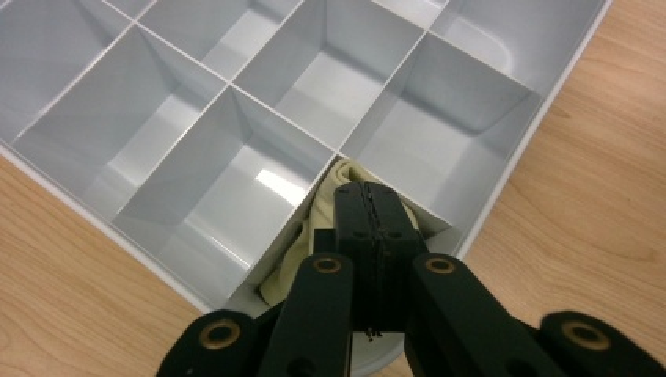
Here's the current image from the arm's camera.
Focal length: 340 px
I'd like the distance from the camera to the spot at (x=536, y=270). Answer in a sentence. Measured from the camera, the spot at (x=536, y=270) is 19.2 centimetres away.
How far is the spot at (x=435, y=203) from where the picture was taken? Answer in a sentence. Along the camera's viewing axis, the spot at (x=435, y=203) is 19.8 centimetres out.
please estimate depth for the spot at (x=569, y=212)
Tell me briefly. The spot at (x=569, y=212) is at a depth of 20.1 centimetres.
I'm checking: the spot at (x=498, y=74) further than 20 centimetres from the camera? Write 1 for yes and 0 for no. 0
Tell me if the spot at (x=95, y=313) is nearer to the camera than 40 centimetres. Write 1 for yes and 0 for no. 1
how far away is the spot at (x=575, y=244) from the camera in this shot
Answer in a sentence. The image puts the spot at (x=575, y=244) at a depth of 19.6 centimetres.
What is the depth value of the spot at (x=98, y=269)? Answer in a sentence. The distance from the camera to the spot at (x=98, y=269) is 19.2 centimetres.
